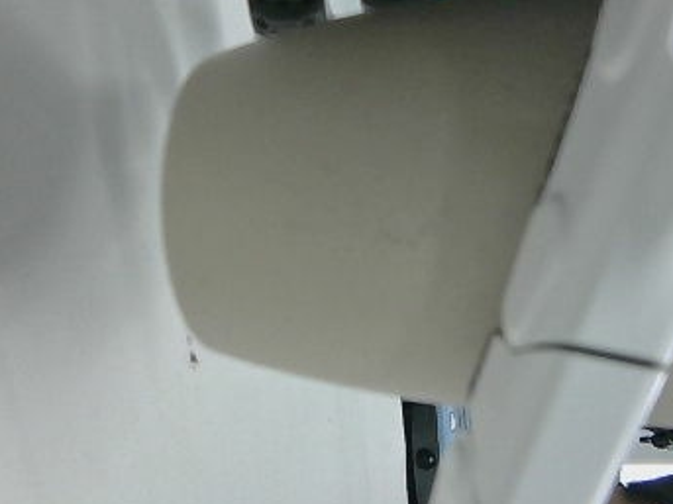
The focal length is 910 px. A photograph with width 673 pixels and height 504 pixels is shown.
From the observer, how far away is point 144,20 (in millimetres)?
241

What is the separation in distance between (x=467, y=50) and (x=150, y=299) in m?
0.150

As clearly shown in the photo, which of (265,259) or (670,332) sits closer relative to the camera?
(670,332)

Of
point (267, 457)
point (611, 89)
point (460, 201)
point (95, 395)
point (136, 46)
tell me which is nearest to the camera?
point (611, 89)

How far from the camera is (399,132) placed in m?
0.112

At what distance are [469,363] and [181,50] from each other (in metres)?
0.178

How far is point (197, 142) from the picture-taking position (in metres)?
0.127

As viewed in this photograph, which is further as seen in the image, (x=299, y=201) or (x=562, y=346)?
(x=299, y=201)

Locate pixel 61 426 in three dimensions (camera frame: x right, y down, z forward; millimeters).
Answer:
(-58, 37, 200)

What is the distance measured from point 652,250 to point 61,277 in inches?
5.80

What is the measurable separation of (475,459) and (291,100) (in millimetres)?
52

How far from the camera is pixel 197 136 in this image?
0.419 ft

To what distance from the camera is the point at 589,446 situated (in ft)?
0.312

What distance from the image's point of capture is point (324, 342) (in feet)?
0.404

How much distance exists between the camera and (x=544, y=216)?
0.090 meters

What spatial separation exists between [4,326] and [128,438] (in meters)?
0.060

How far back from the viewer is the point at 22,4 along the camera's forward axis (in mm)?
186

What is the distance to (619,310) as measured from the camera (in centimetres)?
8.6

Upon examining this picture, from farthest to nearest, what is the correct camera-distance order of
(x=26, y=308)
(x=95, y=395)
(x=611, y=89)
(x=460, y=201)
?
(x=95, y=395) → (x=26, y=308) → (x=460, y=201) → (x=611, y=89)

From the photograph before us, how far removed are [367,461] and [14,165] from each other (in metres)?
0.359

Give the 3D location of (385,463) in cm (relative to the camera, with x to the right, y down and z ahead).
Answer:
(3.0, 12.8, 55.8)

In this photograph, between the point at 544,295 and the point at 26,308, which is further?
the point at 26,308

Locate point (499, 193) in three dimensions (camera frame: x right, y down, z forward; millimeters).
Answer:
(19, -7, 106)
